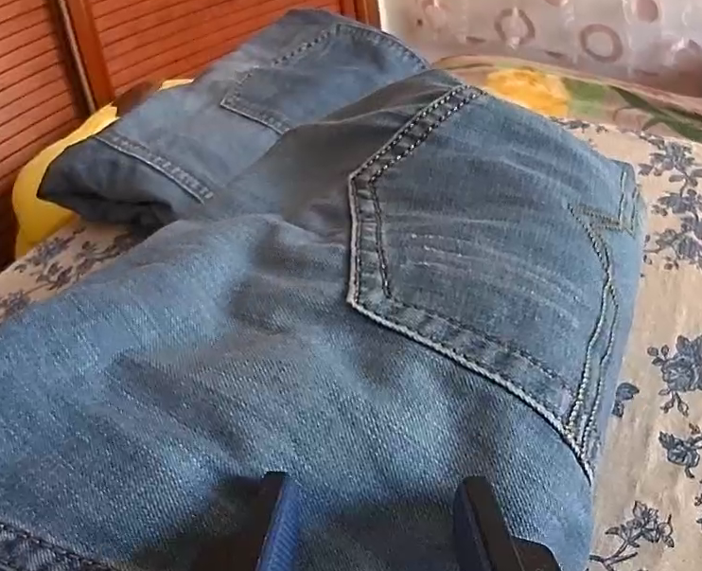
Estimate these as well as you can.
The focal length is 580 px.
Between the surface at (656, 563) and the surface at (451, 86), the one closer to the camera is the surface at (656, 563).
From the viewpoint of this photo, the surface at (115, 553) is 105 millimeters away.
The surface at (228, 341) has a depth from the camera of 144 millimeters.
